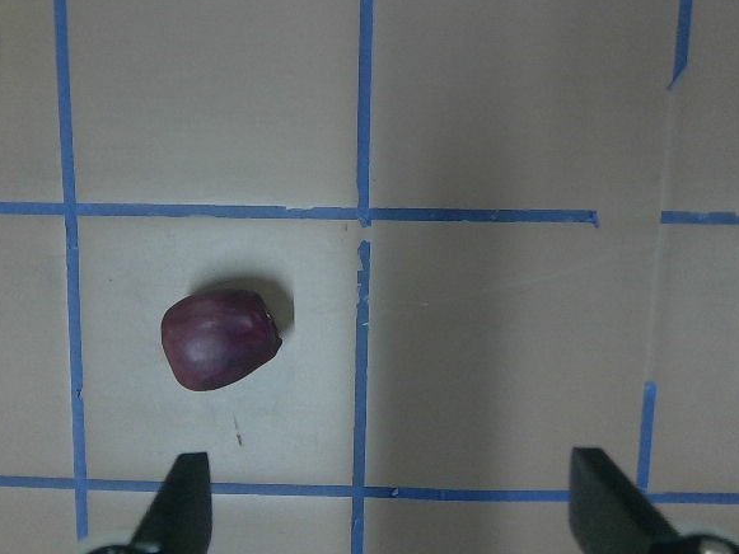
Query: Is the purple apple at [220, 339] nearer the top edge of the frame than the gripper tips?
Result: Yes.
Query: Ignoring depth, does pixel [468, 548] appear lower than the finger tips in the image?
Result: Yes.
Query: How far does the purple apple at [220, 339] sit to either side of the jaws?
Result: The lateral move that lines the hand up with the purple apple at [220, 339] is 10.2 centimetres to the left.
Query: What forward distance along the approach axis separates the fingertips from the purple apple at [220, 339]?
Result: Only counting the approach direction, the purple apple at [220, 339] is forward of the fingertip plane by 27.5 centimetres.
